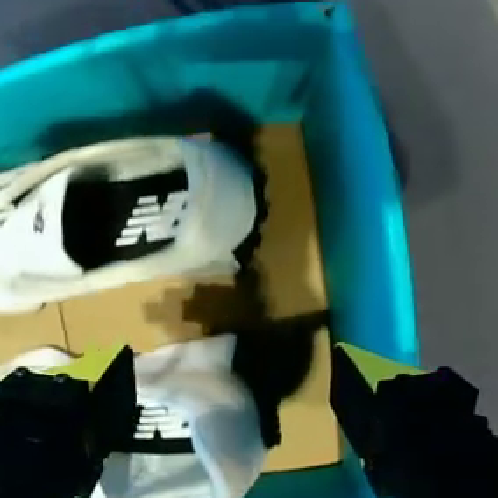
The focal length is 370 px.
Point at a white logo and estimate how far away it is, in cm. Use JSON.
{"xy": [155, 223], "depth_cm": 22.7}
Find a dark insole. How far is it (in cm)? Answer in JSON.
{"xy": [116, 220], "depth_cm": 23.1}
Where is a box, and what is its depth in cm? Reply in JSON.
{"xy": [232, 71], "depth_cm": 18.1}
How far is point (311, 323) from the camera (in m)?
0.259
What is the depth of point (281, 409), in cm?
25.5
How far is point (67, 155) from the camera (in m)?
0.179
